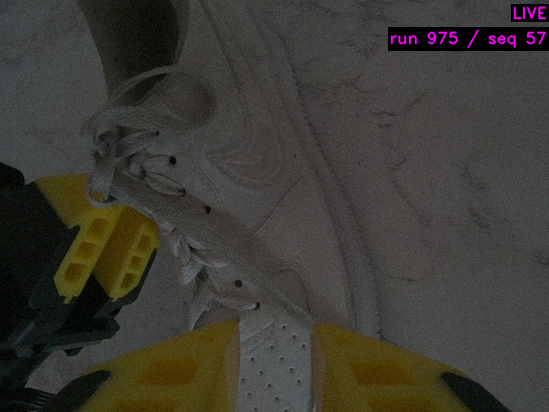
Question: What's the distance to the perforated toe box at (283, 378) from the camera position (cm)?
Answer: 16.2cm

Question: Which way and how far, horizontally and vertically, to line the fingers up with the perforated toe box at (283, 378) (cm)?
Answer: 0.3cm to the right, 7.0cm down

